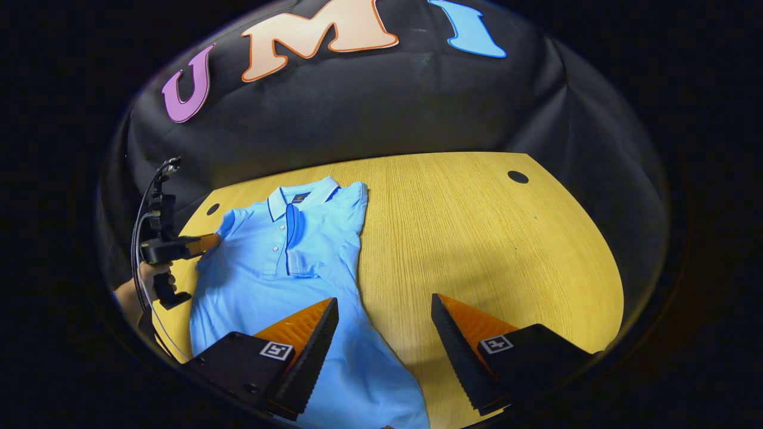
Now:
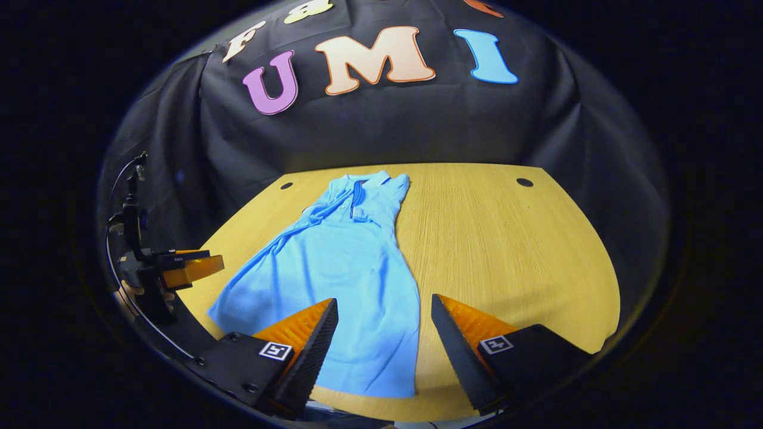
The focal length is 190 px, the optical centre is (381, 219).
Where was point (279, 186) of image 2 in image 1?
[206, 210]
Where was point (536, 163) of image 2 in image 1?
[521, 149]
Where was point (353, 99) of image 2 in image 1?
[279, 82]
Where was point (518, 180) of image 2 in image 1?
[509, 173]
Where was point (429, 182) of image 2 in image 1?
[397, 190]
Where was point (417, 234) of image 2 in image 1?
[400, 294]
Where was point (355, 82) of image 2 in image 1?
[282, 60]
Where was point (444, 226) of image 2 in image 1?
[437, 273]
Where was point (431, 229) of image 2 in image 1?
[419, 283]
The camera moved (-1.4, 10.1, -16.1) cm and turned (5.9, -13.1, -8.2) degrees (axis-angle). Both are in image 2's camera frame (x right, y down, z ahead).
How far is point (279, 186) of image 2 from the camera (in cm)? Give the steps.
Match in image 1: (206, 210)
Lens distortion: too large to triangulate
Estimated depth: about 71.9 cm
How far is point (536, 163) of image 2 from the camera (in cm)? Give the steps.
Match in image 1: (521, 149)
Lens distortion: too large to triangulate
Estimated depth: about 51.8 cm
